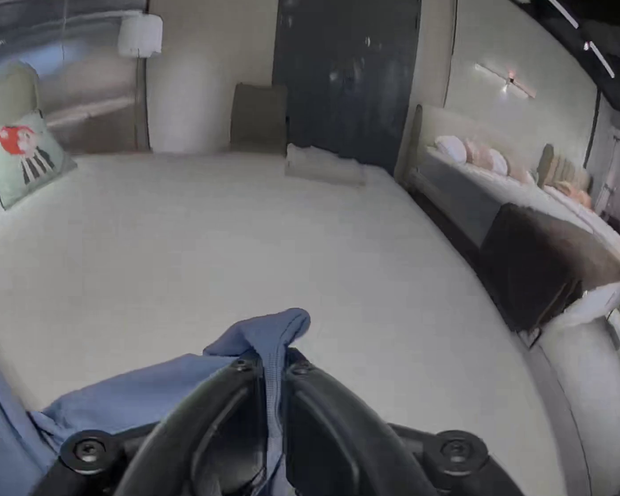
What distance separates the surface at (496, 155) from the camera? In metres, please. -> 2.136 m from the camera.
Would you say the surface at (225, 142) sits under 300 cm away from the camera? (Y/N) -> Y
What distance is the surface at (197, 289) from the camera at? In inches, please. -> Close to 14.6 in.
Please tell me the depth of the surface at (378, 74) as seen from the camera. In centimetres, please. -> Approximately 213.7 cm.
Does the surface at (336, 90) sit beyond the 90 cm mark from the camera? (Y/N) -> Y
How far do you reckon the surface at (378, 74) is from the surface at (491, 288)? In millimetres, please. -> Looks like 2204 mm.
